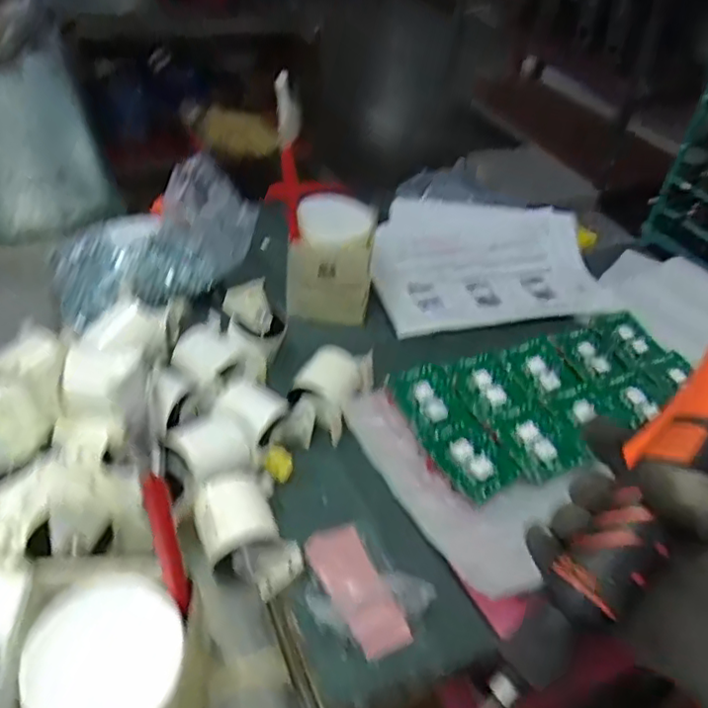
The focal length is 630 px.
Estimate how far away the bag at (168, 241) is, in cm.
79.7
